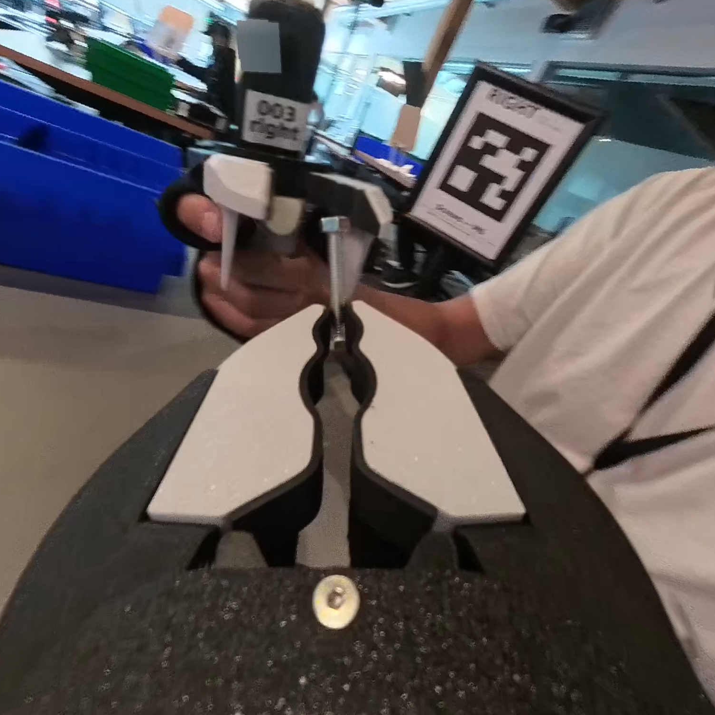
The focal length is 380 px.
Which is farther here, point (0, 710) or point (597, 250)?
point (597, 250)

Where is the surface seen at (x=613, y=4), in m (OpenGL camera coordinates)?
(2.361, 3.292, -3.444)

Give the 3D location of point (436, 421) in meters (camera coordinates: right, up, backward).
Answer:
(0.016, -0.013, -0.082)

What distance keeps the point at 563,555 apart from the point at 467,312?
1.510 feet

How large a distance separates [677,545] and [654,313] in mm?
200

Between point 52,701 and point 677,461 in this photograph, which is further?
point 677,461

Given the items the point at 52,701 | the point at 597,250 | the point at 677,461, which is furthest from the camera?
the point at 597,250

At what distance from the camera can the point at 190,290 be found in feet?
1.297

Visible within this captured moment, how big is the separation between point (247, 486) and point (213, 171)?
0.423 ft

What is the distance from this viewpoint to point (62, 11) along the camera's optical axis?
1475mm

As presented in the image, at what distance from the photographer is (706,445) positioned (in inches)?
13.20

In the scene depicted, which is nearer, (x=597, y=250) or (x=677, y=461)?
(x=677, y=461)

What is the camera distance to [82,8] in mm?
3926

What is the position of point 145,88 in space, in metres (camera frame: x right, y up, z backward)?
(-0.773, 0.981, -1.295)

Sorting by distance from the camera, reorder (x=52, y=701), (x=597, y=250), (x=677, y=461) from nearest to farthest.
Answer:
(x=52, y=701)
(x=677, y=461)
(x=597, y=250)

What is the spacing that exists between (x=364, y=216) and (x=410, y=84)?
258.8cm

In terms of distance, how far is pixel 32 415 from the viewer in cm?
21.4

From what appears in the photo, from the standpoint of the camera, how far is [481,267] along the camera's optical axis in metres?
0.785

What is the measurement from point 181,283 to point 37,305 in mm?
134

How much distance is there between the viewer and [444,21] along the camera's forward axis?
3568 mm

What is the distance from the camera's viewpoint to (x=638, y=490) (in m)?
0.373

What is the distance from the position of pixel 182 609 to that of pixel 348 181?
0.172 meters

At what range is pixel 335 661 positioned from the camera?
0.151 feet
